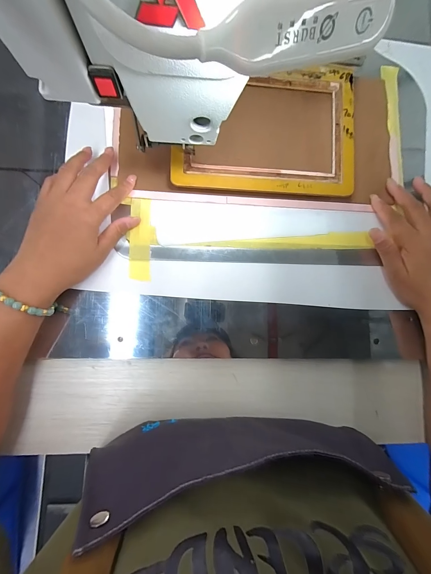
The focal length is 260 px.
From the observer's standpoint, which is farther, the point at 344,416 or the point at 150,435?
the point at 344,416

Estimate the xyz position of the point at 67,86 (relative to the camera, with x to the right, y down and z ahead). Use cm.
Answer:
(-10.5, -14.2, 18.1)

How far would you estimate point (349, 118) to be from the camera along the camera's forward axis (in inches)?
12.99

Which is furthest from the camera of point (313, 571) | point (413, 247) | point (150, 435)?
point (413, 247)

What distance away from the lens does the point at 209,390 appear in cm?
31.8

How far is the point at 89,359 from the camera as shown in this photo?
304 mm

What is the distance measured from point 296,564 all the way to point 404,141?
0.50m

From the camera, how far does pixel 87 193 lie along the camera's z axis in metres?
0.28

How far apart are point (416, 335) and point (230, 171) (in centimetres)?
31.9

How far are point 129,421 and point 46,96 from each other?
32.7 centimetres

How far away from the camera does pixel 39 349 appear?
0.30 m

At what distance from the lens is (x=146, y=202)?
318 mm

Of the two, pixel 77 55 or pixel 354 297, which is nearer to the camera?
pixel 77 55

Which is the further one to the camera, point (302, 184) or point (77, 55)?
point (302, 184)

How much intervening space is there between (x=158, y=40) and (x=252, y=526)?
285mm

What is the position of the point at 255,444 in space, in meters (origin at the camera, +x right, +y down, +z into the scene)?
(0.032, 0.125, 0.202)

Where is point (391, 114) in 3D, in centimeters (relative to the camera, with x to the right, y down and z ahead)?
(24.6, -24.3, 35.9)

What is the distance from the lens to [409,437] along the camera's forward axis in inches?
13.34

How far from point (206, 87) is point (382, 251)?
10.65 inches

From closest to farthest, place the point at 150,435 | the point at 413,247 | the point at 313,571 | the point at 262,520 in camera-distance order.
the point at 313,571 → the point at 262,520 → the point at 150,435 → the point at 413,247

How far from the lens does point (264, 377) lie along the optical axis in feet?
1.07

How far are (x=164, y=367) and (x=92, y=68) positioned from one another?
284mm

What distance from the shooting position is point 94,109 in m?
0.33
